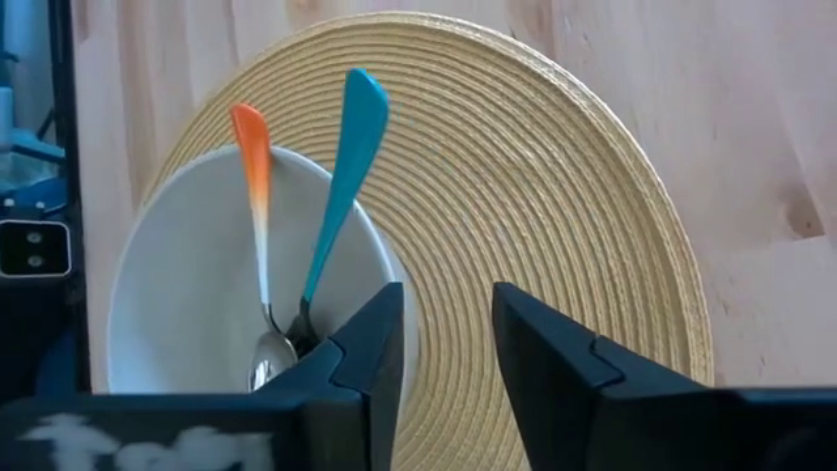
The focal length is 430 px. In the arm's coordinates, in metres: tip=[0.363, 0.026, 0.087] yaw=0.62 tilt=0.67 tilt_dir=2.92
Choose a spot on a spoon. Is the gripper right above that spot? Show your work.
Spoon: at (275, 359)
Where the gripper would land: (536, 296)
Offset right in the image: about -0.134 m
Offset up in the image: about -0.035 m
Image right, in the arm's axes = (cos(yaw), sin(yaw)) = (cos(0.62), sin(0.62)) = (0.814, 0.581)
Image up, in the arm's axes = (-sin(yaw), cos(yaw)) = (-0.581, 0.814)
Move = offset right * image right + offset up * image up = -0.134 * (0.814, 0.581) + (-0.035) * (-0.581, 0.814) = (-0.089, -0.106) m
Target = tip + move = (0.363, 0.026) + (-0.089, -0.106) = (0.274, -0.080) m
Length of the move = sqrt((-0.089)^2 + (-0.106)^2) = 0.138 m
Lined up (within 0.02 m)? 0.138 >= 0.02, so no
